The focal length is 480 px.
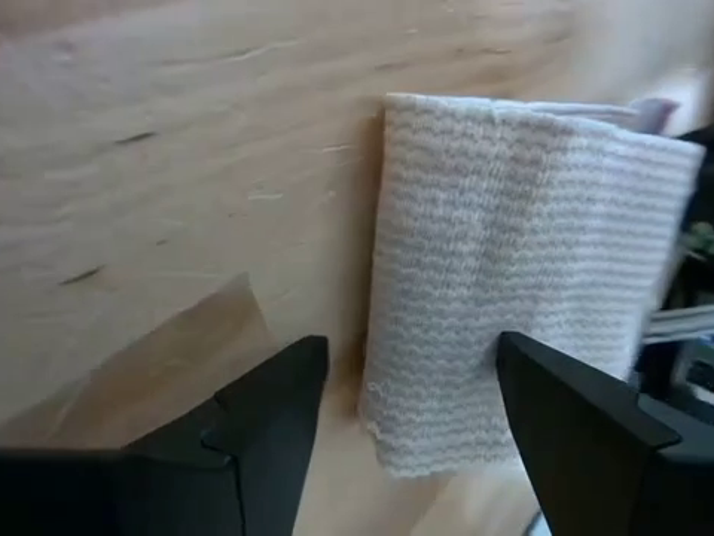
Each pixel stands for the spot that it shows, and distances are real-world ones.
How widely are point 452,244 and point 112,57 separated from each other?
6.5cm

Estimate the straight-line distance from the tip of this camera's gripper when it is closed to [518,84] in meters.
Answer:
0.070

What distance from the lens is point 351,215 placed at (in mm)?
88

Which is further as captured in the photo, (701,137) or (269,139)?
(701,137)

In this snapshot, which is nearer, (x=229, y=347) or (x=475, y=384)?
(x=229, y=347)

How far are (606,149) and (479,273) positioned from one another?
0.038m

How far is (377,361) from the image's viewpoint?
101 mm

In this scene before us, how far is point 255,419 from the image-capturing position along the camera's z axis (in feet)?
0.216

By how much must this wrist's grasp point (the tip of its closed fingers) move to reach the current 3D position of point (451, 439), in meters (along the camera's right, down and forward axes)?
(0.009, 0.020, 0.002)

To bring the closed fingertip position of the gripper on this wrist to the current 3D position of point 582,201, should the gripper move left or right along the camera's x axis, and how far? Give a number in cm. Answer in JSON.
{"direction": "right", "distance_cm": 3.6}

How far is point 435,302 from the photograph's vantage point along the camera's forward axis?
99 millimetres

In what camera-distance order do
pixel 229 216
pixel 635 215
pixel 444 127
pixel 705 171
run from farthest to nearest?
pixel 705 171 > pixel 635 215 > pixel 444 127 > pixel 229 216

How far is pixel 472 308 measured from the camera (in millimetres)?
102

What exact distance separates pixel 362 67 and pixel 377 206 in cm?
2.6

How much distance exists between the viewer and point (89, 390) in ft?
0.206

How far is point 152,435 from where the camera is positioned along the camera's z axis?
63 mm

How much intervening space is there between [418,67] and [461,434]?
80 mm

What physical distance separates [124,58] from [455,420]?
0.094 metres

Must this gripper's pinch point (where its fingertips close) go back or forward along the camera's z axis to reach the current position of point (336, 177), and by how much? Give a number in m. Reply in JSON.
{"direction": "back", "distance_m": 0.028}

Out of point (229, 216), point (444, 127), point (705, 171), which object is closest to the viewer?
point (229, 216)

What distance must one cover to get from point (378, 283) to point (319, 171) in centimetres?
2.9

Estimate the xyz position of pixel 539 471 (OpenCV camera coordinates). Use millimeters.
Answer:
(33, 36, 85)

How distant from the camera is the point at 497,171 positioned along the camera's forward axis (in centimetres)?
9.5

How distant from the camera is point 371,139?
8.6 centimetres

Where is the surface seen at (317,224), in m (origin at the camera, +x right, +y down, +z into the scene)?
(-0.007, -0.007, 0.081)

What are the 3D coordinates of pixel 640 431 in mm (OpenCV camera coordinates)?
(37, 21, 61)

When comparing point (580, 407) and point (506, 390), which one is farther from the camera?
point (506, 390)
